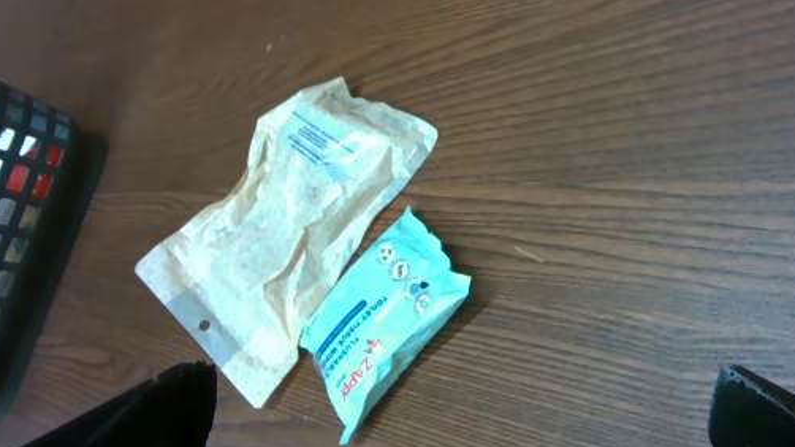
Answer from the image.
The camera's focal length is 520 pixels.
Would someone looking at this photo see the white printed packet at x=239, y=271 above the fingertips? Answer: yes
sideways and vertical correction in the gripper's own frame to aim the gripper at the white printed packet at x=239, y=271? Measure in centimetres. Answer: left 16.5 centimetres, down 13.4 centimetres
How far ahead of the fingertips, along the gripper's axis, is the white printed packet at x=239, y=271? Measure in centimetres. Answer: about 25.3 centimetres
